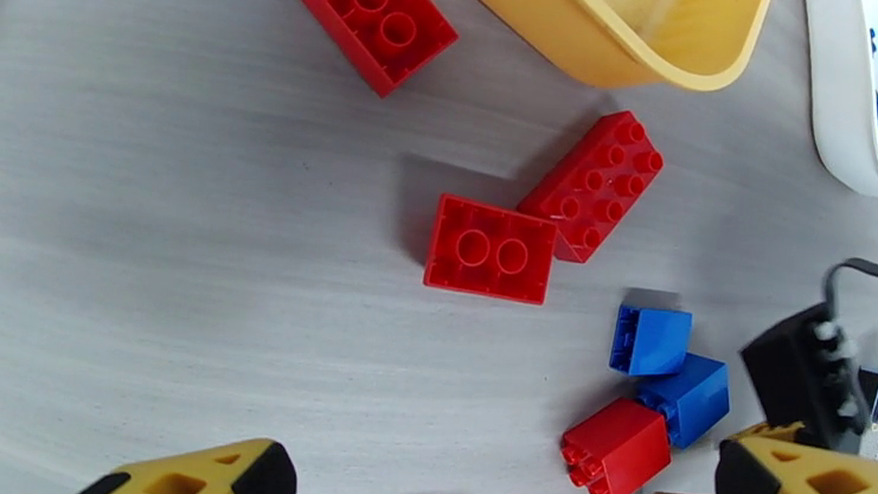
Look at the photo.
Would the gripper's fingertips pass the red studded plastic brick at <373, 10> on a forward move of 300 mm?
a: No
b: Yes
b
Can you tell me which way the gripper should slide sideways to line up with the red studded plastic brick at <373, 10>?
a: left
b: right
a
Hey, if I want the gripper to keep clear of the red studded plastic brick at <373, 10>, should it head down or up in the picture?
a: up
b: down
b
